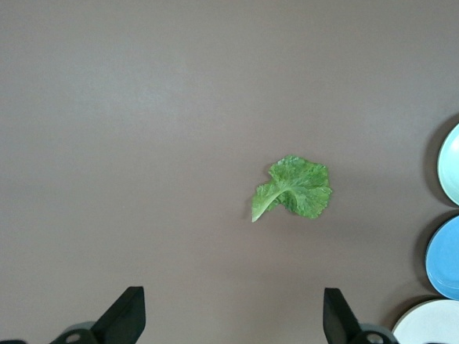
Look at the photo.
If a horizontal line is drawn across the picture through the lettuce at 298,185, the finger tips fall below it.
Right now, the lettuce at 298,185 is 0.441 m from the gripper tips.
